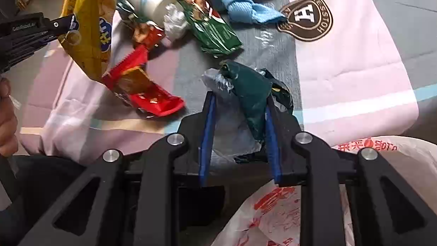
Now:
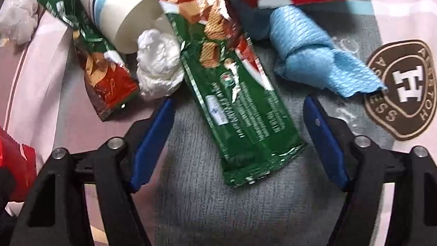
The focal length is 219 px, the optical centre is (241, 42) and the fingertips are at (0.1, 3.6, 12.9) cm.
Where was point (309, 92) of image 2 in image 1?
[247, 26]
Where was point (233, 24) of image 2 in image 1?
[207, 3]
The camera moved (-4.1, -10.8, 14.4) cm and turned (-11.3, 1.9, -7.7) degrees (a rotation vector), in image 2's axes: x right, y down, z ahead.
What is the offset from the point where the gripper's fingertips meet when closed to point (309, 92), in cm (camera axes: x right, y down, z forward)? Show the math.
In image 1: (247, 26)
Lens distortion: small
With the camera's turn undone = (247, 26) rotated by (11.3, -1.9, 7.7) degrees = (245, -18)
Parallax in y = -18 − 92 = -110 px
Pixels from centre = -18 − 42 = -60 px
Depth = (focal length × move down − pixels from centre × move ahead) ÷ parallax = (219 × (-10.8) − (-60) × 14.4) ÷ (-110) = (-2365.2 − (-864)) ÷ (-110) = -1501.2 ÷ (-110) = 13.6 cm
Right of the camera ≈ 4.5 cm
Down from the camera ≈ 3.3 cm
Offset = (right, down, depth) − fingertips = (4.5, 3.3, 13.6) − (0.1, 3.6, 12.9) = (4.4, -0.3, 0.7) cm
Between the fingers? maybe
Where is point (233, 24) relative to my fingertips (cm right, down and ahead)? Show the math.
In image 1: (207, 3)
Lens distortion: small
With the camera's turn undone = (207, 3) rotated by (11.3, -1.9, 7.7) degrees = (206, -49)
Parallax in y = -49 − 24 = -73 px
Pixels from centre = -49 − 42 = -91 px
Depth = (focal length × move down − pixels from centre × move ahead) ÷ parallax = (219 × (-10.8) − (-91) × 14.4) ÷ (-73) = (-2365.2 − (-1310.4)) ÷ (-73) = -1054.8 ÷ (-73) = 14.4 cm
Right of the camera = (x − centre x) × depth ÷ focal length = (233 − 241) × 14.4 ÷ 219 = -0.5 cm
Down from the camera = (y − centre y) × depth ÷ focal length = (24 − 42) × 14.4 ÷ 219 = -1.2 cm
Offset = (right, down, depth) − fingertips = (-0.5, -1.2, 14.4) − (0.1, 3.6, 12.9) = (-0.6, -4.8, 1.5) cm
Between the fingers? no
